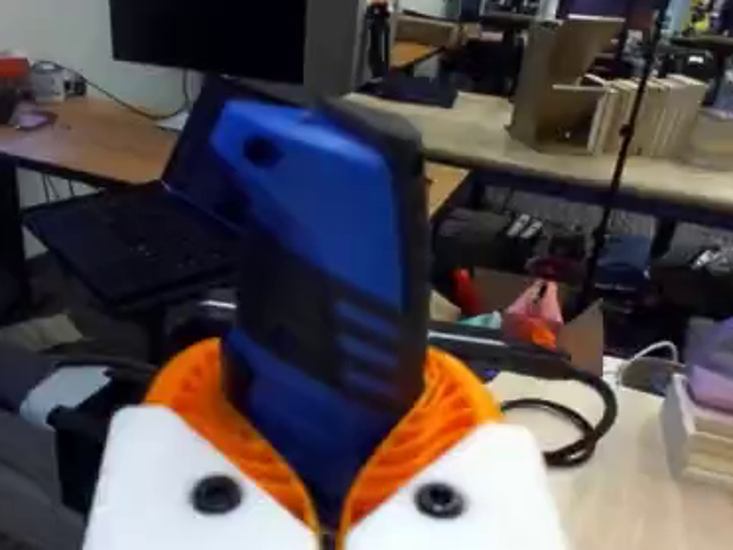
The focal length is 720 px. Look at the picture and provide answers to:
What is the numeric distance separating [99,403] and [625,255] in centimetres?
257.2

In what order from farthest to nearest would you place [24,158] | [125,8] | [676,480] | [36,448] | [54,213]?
[125,8] > [24,158] > [54,213] > [676,480] > [36,448]

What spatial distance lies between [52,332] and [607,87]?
1848 millimetres

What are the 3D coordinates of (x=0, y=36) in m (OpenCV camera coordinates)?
(-1.080, -0.707, 2.073)

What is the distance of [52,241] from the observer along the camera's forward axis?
94.9 centimetres

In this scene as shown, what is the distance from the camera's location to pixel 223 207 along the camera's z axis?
101.2 centimetres

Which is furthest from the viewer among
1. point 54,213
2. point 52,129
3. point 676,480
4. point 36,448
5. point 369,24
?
point 369,24

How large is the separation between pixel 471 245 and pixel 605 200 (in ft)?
1.425

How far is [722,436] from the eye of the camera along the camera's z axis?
27.96 inches

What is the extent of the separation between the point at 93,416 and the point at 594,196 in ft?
5.763

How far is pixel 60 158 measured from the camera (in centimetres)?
161.4

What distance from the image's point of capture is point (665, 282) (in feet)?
7.760

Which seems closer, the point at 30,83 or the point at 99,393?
the point at 99,393

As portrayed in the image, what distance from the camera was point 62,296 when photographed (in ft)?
8.128

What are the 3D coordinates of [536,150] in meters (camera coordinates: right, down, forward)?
(0.481, -0.353, 2.105)

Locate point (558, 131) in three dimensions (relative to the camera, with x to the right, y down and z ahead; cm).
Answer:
(55.3, -41.7, 215.2)

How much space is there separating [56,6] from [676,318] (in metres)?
2.207

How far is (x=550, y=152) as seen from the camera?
6.876 ft

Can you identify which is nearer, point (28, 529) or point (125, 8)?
point (28, 529)

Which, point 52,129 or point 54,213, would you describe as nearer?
point 54,213

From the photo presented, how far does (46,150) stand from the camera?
1.658 meters

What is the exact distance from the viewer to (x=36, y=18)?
216.0cm

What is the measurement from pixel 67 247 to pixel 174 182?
23.3 cm
